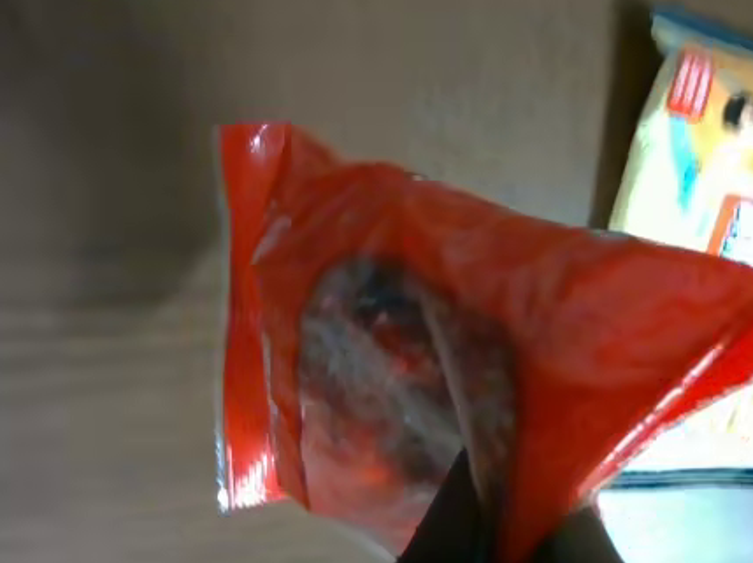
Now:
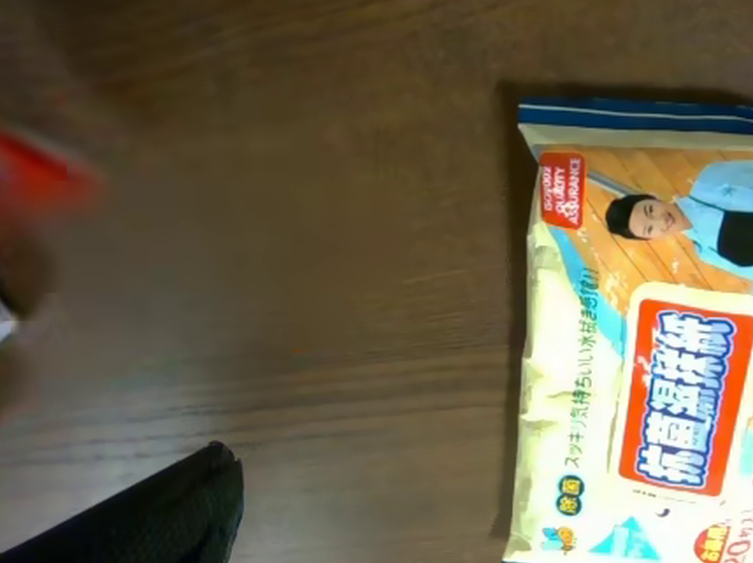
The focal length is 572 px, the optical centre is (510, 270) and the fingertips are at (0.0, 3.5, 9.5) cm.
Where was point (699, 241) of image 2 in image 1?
out of view
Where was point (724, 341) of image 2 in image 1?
out of view
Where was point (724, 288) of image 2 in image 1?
out of view
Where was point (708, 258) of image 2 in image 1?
out of view
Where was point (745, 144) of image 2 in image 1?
out of view
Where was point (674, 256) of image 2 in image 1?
out of view
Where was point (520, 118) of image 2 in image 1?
[655, 17]
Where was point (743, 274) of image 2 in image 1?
out of view
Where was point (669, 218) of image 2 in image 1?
out of view
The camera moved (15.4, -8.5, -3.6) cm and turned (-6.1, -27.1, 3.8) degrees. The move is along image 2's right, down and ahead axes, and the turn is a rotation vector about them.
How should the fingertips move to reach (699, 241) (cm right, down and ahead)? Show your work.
Match in image 1: out of view, so can't triangulate
Depth ≈ 20.1 cm
Right of the camera = (x - centre x) · depth / focal length = (699 - 510) · 20.1 / 572 = 6.6 cm
Down from the camera = (y - centre y) · depth / focal length = (241 - 270) · 20.1 / 572 = -1.0 cm
Offset = (right, down, depth) - fingertips = (6.6, -1.0, 20.1) - (0.0, 3.5, 9.5) = (6.6, -4.5, 10.6) cm
Between the fingers? no
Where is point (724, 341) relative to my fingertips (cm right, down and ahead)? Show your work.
Match in image 1: out of view, so can't triangulate
Depth ≈ 21.3 cm
Right of the camera = (x - centre x) · depth / focal length = (724 - 510) · 21.3 / 572 = 8.0 cm
Down from the camera = (y - centre y) · depth / focal length = (341 - 270) · 21.3 / 572 = 2.6 cm
Offset = (right, down, depth) - fingertips = (8.0, 2.6, 21.3) - (0.0, 3.5, 9.5) = (8.0, -0.9, 11.8) cm
Between the fingers? no
